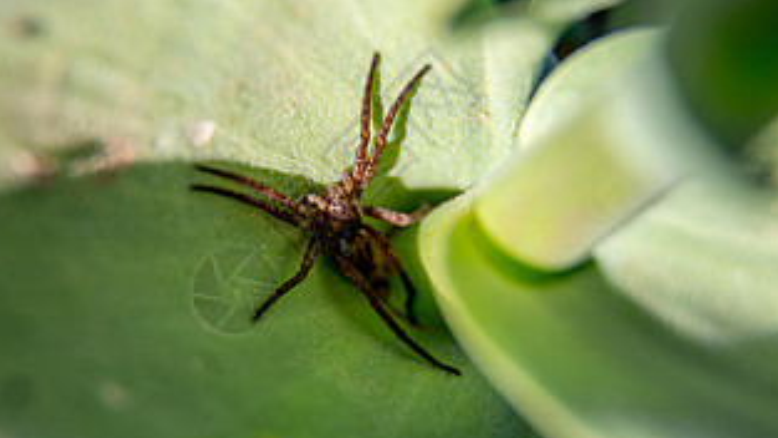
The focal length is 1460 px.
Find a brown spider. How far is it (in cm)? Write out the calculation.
Position in the image: (344, 222)
Edge pixels: (371, 60), (431, 364)
Size in the image = √((431 - 371)² + (364 - 60)²) = 310 px
True size ≈ 2.8 cm
Distance from the camera = focal length × true size / size in the image = 1460 × 2.8 / 310 = 13.2 cm
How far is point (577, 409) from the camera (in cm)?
10.7
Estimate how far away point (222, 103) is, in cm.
11.8
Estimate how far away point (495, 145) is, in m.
0.14
